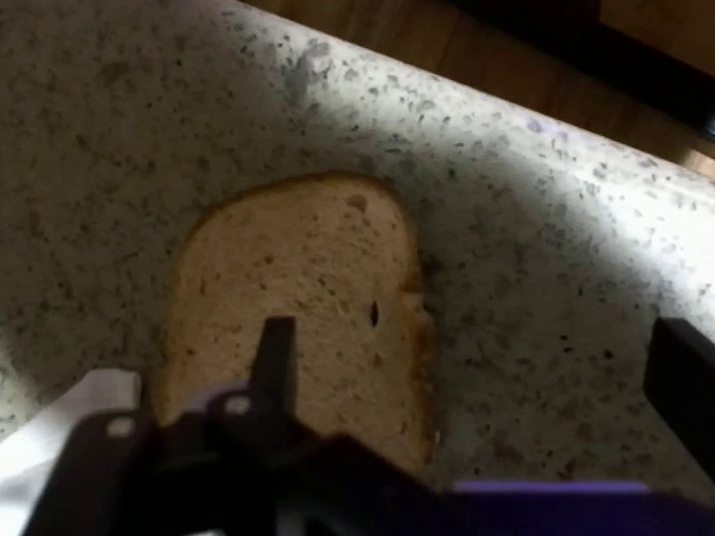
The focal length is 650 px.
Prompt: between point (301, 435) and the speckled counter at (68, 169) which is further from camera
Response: speckled counter at (68, 169)

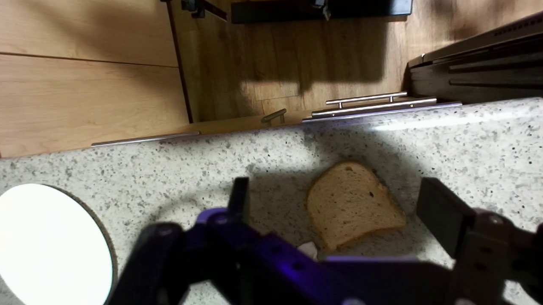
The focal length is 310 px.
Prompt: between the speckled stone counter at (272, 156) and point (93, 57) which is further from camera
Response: point (93, 57)

